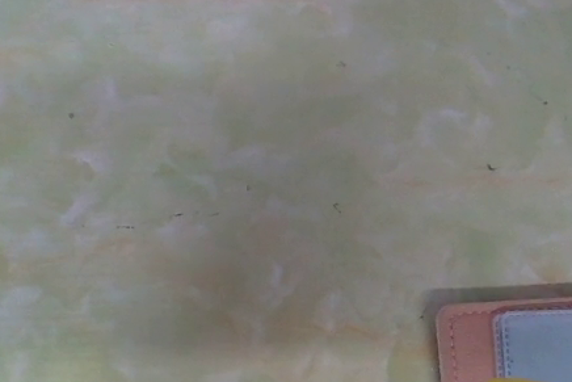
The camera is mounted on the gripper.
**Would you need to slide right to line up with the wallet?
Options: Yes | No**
Yes

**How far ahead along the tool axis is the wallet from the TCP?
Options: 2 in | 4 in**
2 in

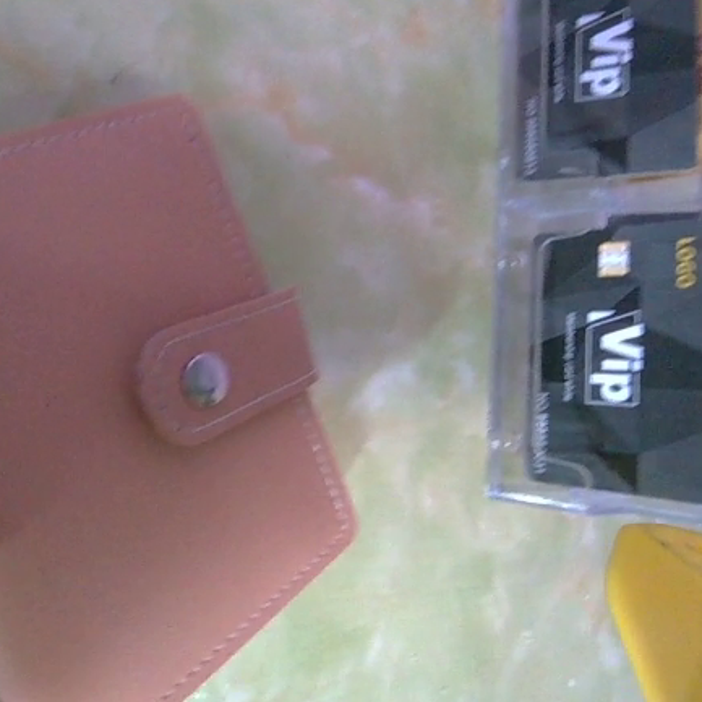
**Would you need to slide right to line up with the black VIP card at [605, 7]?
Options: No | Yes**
Yes

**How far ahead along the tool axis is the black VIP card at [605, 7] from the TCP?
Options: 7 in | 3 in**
7 in

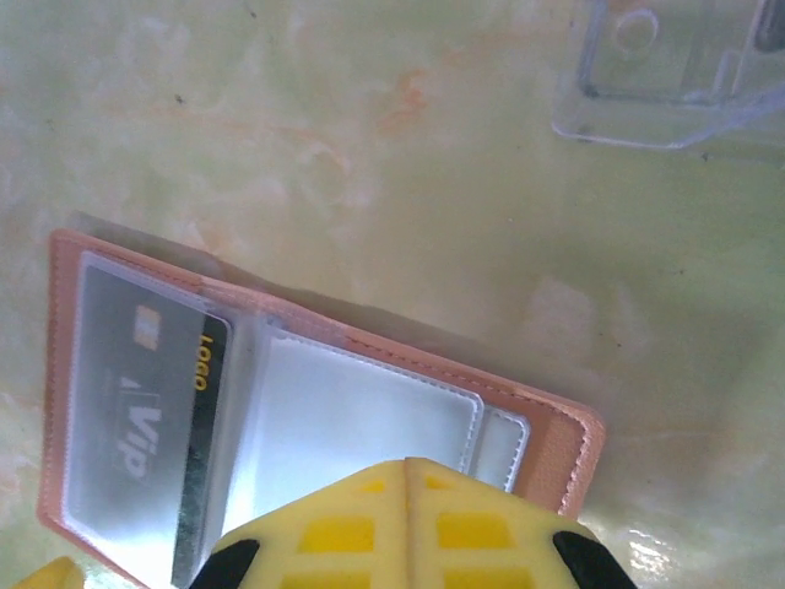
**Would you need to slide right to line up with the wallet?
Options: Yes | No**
No

